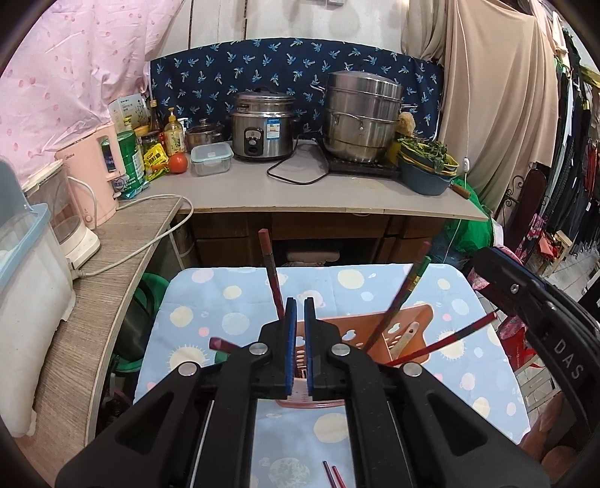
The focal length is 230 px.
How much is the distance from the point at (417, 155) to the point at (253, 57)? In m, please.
about 0.797 meters
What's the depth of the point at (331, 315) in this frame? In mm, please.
about 389 millimeters
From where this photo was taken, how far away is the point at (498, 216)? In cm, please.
about 102.9 centimeters
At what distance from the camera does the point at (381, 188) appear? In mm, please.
about 732 millimeters
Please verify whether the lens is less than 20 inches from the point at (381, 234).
nope
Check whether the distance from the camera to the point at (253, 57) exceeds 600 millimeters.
yep
